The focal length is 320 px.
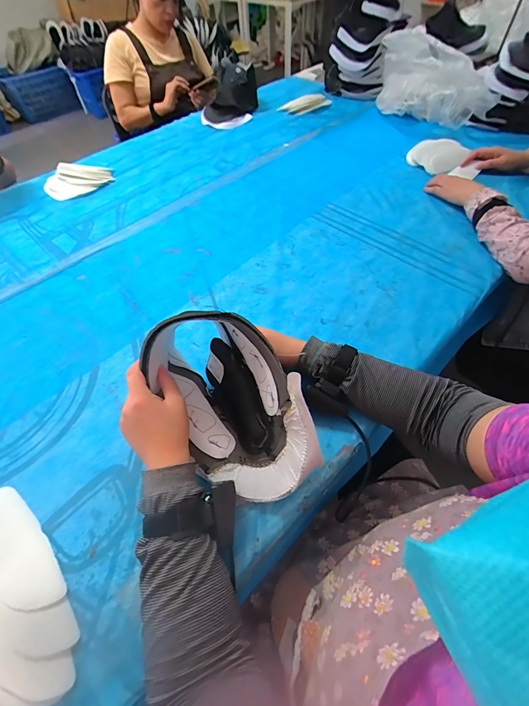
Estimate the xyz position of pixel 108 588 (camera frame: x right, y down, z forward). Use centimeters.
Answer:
(-18.5, 28.0, 38.0)

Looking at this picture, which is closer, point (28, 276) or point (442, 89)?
point (28, 276)

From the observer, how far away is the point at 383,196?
2.763ft

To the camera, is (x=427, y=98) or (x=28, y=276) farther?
(x=427, y=98)

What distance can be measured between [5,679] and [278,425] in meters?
0.366

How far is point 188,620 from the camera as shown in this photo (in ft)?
1.000

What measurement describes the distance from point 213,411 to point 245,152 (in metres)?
0.909

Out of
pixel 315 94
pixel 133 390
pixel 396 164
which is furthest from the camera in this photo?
pixel 315 94

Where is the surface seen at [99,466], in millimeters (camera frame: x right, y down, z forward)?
(-240, 165, 465)

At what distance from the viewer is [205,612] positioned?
31.3 cm

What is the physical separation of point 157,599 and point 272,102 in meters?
1.511

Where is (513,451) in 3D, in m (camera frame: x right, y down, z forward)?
(0.240, 0.095, 0.309)

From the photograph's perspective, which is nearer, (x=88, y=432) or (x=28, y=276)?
(x=88, y=432)

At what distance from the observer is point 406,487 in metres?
0.597

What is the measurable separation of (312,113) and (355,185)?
1.773 feet

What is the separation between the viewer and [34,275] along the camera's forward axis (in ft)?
2.374

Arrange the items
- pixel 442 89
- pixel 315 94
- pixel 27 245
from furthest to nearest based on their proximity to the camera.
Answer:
pixel 315 94 > pixel 442 89 > pixel 27 245

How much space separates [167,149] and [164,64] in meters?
0.698

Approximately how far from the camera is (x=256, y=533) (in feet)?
1.329

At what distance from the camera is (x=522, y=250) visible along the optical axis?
2.075 ft

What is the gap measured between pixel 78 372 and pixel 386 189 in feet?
2.827

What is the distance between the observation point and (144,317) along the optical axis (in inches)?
24.57

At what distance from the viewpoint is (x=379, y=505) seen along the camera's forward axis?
0.574 m
